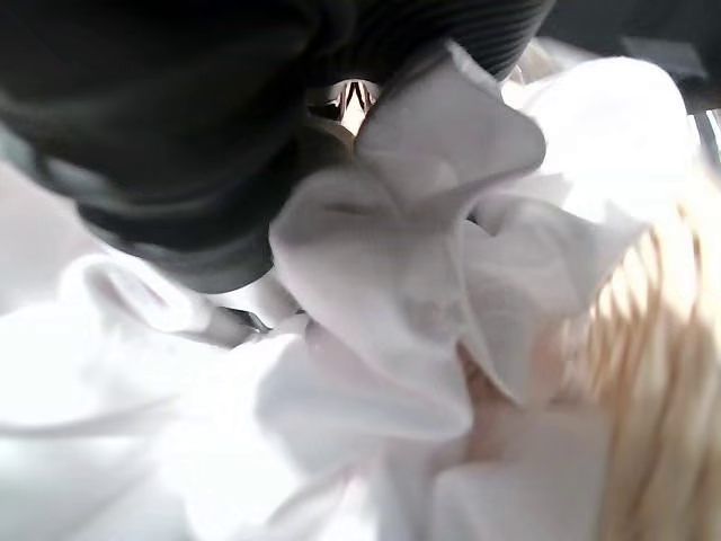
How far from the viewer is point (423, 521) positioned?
0.317ft

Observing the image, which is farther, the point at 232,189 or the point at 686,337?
the point at 686,337

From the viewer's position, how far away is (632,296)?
0.126 m

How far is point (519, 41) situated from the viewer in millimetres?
71

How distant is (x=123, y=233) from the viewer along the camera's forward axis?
6.9 centimetres

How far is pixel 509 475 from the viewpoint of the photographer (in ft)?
0.321

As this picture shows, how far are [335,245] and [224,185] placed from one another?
0.023 m

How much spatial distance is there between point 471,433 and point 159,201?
101mm

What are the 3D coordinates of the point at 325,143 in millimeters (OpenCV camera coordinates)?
(-4, -29, 73)

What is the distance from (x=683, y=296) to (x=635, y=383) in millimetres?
38

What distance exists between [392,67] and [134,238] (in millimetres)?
60

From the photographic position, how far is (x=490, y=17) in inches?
2.50

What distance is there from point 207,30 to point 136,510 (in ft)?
0.407

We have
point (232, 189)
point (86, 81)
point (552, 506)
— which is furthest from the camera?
point (552, 506)

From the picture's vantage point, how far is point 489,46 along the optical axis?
70 mm

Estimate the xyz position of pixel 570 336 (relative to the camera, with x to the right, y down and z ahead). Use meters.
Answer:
(0.075, 0.016, 0.118)

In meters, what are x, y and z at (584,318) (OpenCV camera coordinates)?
(0.080, 0.010, 0.118)

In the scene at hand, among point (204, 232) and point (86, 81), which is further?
point (204, 232)

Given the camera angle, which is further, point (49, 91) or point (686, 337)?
point (686, 337)

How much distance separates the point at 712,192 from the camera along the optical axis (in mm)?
133

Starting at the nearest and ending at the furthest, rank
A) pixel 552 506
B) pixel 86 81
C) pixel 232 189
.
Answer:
pixel 86 81, pixel 232 189, pixel 552 506

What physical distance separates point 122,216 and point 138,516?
3.60 inches

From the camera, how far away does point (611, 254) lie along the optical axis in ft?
0.368
